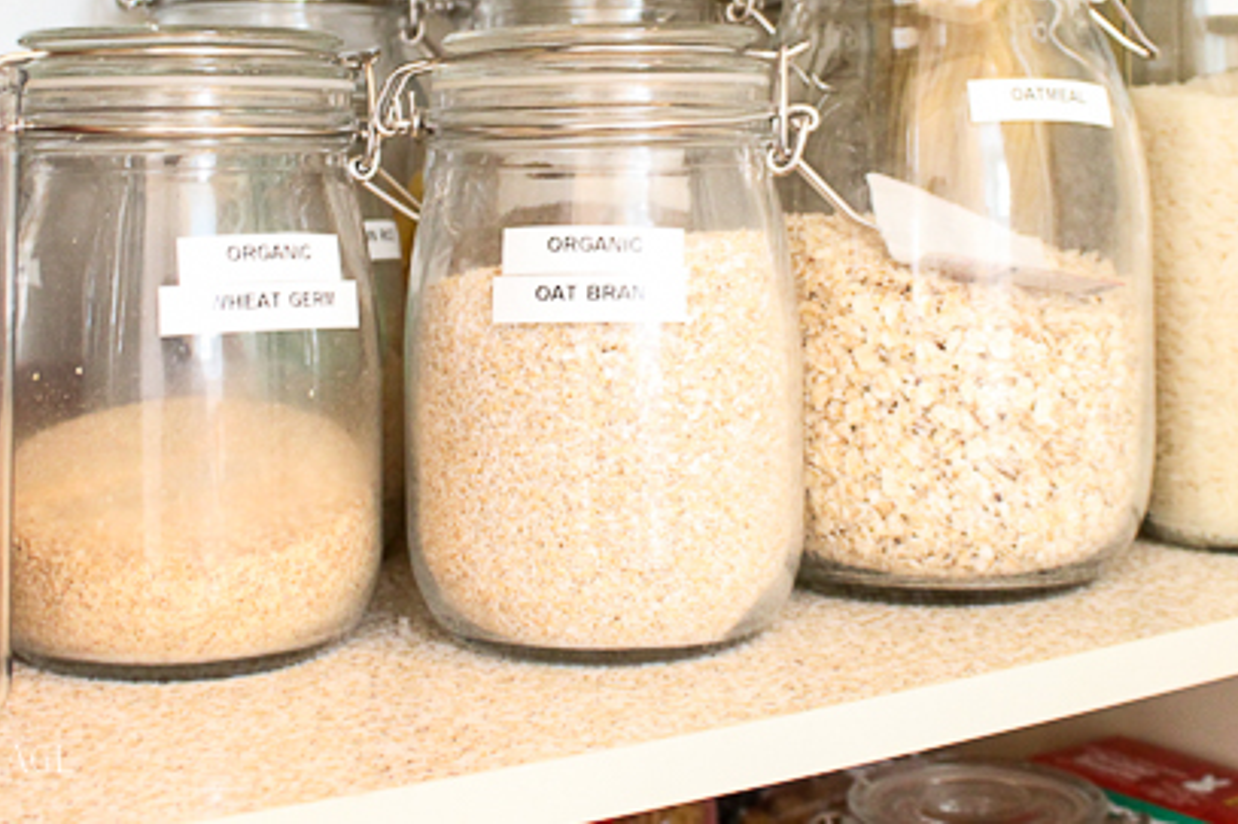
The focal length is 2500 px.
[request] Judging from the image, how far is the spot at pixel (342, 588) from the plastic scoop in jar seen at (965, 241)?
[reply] approximately 0.208 metres
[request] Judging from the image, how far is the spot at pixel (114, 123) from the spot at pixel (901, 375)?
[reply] approximately 0.239 metres
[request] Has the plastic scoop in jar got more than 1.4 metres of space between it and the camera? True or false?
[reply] false
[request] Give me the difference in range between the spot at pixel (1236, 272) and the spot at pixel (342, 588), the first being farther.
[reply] approximately 0.105 metres
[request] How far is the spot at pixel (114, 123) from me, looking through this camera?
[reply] approximately 0.701 metres
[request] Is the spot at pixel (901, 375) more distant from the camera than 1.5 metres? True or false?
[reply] false
